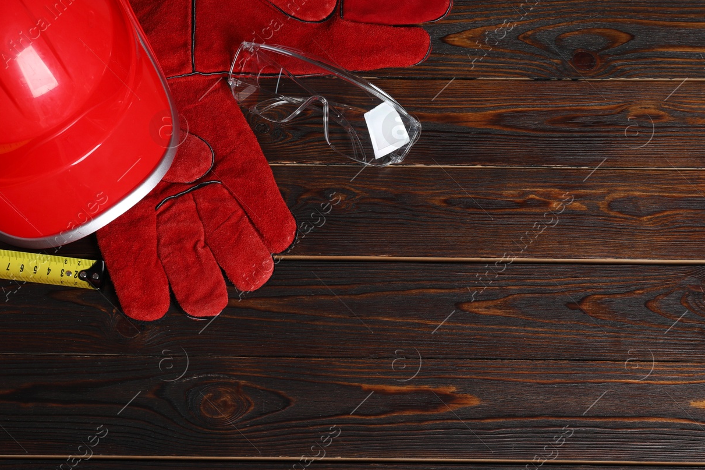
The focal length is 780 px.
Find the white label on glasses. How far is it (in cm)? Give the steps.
Pixel: (386, 130)
Edge pixels: (379, 105), (392, 151)
Apparent size = sqrt((392 - 379)^2 + (151 - 105)^2) = 48 px
Physical size: about 3.7 cm
Distance from the camera = focal length * physical size / apparent size = 780 * 3.7 / 48 = 60.1 cm
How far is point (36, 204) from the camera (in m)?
0.531
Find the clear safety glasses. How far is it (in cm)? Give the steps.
Pixel: (322, 101)
Edge pixels: (233, 62), (412, 144)
Apparent size = sqrt((412 - 233)^2 + (144 - 62)^2) = 197 px
Physical size: about 15.5 cm
Distance from the camera = focal length * physical size / apparent size = 780 * 15.5 / 197 = 61.4 cm
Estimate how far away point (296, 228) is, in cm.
59.9
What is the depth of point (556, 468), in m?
0.584
